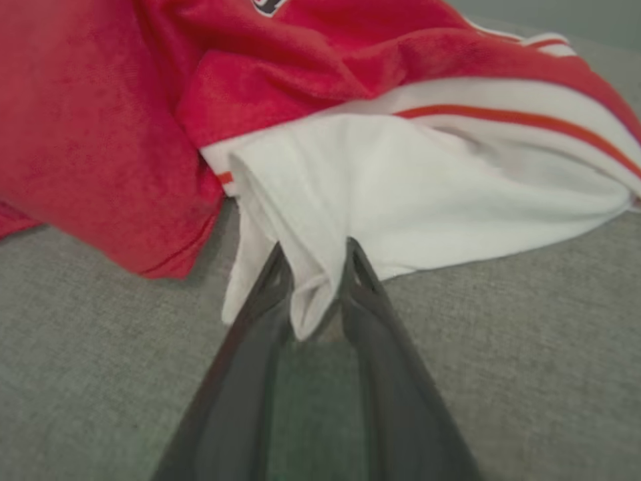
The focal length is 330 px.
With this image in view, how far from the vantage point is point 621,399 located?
0.243 feet

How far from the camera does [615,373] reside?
76 mm

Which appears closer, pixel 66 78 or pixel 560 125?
pixel 66 78

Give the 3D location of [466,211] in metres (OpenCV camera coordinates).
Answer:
(0.042, -0.009, 0.096)

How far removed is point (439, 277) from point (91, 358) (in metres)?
0.100

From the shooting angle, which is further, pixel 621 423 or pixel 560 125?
pixel 560 125

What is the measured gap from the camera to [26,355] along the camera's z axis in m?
0.092

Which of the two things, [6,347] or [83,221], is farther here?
[6,347]

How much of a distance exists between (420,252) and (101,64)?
0.300 feet

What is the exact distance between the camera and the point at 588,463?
0.070m

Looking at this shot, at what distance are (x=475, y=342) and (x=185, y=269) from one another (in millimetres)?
75

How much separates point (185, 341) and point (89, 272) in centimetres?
4.3

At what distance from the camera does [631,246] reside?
0.087 m

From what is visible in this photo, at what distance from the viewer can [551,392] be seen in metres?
0.076

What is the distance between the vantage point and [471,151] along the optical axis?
0.102 meters

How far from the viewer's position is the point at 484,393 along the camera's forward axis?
77mm

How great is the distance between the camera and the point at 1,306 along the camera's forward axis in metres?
0.100

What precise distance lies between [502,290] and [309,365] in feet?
0.176

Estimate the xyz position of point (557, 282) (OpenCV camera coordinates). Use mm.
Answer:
(61, 11, 85)

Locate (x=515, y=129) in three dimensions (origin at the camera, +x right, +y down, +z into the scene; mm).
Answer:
(58, -33, 97)

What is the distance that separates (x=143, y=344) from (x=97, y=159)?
0.166 ft
